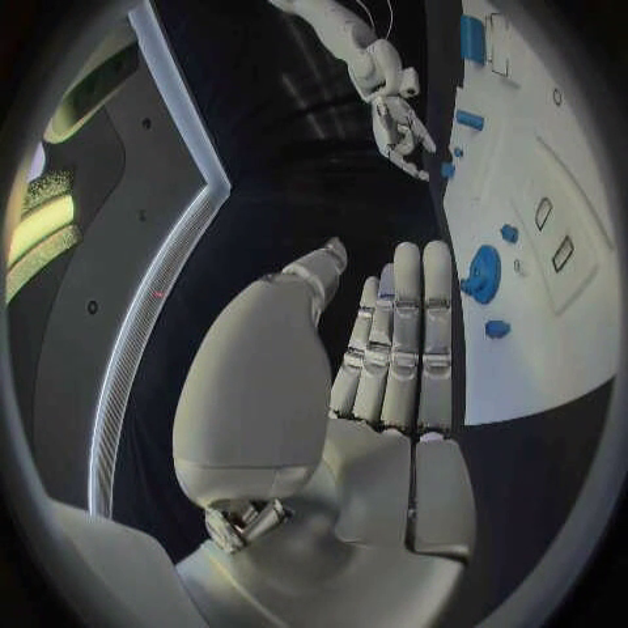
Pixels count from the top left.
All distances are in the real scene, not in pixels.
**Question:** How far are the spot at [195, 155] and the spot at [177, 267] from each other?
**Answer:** About 933 millimeters.

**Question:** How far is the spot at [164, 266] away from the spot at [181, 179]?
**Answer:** About 673 millimeters.

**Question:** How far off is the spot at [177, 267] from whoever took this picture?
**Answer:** About 1169 millimeters.

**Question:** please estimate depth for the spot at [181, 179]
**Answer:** About 1146 millimeters.

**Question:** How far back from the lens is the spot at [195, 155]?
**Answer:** About 1210 millimeters.

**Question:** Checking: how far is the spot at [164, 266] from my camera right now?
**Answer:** About 1083 millimeters.

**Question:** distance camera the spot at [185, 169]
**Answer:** About 1156 millimeters.

